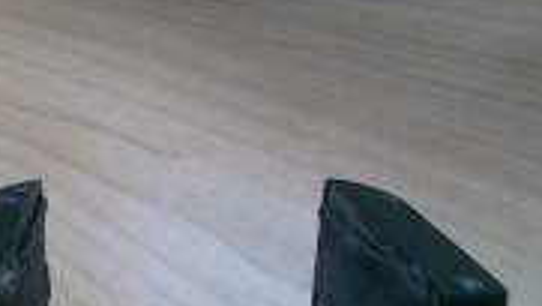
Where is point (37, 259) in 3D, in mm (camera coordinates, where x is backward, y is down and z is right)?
(-85, 15, -32)

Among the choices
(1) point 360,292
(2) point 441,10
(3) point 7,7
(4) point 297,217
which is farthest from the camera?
(3) point 7,7

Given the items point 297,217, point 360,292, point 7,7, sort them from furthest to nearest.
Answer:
point 7,7
point 297,217
point 360,292

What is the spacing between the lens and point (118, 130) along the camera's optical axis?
7.83 inches

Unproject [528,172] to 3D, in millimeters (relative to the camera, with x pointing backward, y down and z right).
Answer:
(-163, 5, 57)

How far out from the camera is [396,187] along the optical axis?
0.549 feet

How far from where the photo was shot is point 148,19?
0.741ft

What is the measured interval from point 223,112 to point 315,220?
0.047 meters

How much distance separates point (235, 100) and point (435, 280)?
0.128m

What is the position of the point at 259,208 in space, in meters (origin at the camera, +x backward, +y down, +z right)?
(-0.172, 0.014, -0.004)

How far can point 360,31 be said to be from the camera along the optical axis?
200 millimetres

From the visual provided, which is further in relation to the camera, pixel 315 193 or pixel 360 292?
pixel 315 193

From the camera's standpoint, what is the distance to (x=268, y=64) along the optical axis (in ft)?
0.658

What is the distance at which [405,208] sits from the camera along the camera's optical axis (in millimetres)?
94

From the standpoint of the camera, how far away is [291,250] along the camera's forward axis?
0.534 feet

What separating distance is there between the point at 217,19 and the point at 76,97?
5.3 cm

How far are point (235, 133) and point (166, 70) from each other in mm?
38

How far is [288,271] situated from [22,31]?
5.83 inches

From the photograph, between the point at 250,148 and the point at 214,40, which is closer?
the point at 250,148

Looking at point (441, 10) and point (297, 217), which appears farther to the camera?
point (441, 10)

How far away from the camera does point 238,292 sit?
0.159 m

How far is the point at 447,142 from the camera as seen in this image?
17.2 cm

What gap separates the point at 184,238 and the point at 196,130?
0.118ft
